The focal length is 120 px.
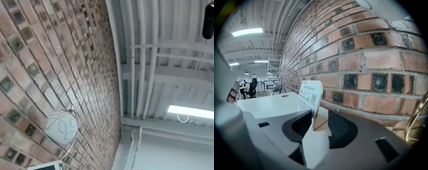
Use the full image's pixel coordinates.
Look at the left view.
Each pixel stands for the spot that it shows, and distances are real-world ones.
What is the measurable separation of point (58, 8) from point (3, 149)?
26.72 inches

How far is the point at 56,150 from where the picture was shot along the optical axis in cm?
52.3

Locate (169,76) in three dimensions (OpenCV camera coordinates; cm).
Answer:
(107.3, -17.4, 200.7)

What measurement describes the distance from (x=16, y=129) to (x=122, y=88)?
2.035m

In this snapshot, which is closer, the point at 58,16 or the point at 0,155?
the point at 0,155

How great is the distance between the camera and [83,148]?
84.4 cm

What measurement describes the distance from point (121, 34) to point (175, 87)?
4.855 ft

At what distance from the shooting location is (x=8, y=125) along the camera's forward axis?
0.280m

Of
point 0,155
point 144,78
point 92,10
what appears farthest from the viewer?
point 144,78

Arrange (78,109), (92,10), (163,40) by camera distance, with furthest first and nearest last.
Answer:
(163,40), (92,10), (78,109)

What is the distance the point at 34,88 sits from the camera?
40.2 centimetres

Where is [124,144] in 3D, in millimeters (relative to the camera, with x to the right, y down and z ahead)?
(550, 1612, 2988)

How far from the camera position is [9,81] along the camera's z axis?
30.0 centimetres

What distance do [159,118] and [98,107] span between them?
8.383ft

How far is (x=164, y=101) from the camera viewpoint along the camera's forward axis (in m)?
2.696

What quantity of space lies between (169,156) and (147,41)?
2680mm

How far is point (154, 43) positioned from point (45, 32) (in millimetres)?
1441

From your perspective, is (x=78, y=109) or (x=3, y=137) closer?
(x=3, y=137)

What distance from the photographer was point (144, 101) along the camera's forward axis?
7.913 feet

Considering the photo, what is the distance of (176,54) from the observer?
1.914 meters

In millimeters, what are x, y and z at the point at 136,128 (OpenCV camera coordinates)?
(776, 1033, 2772)

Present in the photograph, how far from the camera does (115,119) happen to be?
6.732 feet

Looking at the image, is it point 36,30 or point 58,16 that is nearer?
point 36,30
